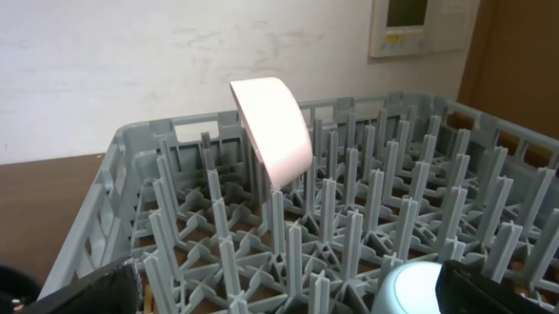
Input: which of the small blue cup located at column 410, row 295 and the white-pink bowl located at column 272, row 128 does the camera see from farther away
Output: Farther: the white-pink bowl
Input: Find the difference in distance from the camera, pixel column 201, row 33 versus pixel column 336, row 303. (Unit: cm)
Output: Just about 28.3 cm.
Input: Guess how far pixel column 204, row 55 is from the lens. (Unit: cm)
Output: Roughly 55.9 cm from the viewpoint.
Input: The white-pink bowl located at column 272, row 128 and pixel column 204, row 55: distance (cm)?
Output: Looks like 35.4 cm.
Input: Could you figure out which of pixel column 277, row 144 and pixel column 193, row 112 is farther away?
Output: It's pixel column 193, row 112.
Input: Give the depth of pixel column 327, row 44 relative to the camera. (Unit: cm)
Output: Approximately 59.8 cm.
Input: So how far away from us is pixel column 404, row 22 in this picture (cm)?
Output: Roughly 60.4 cm from the viewpoint.
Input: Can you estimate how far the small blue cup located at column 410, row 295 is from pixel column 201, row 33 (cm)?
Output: They're about 51.9 cm apart.
